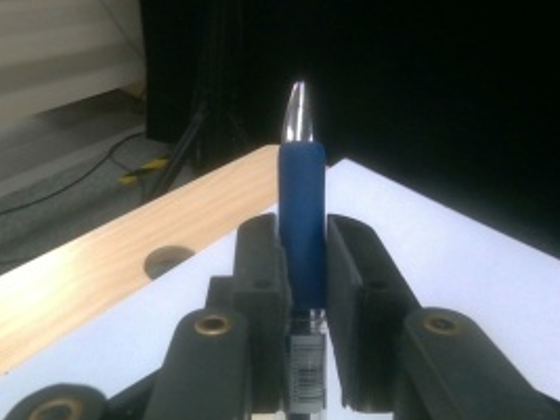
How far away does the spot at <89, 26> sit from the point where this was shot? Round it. roughly 50 in
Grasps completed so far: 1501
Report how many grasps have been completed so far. So far, 1501 grasps have been completed.
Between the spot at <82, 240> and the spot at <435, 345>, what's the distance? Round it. roughly 15 in
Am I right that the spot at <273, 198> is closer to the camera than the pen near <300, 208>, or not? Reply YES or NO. NO
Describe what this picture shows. A dark gripper holds a pen with a blue grip and a shiny metal tip upright over a white surface on a light wooden table, with a dark backdrop behind.
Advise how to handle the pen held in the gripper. Grip it gently but firmly around its barrel.
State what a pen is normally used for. Writing or drawing.
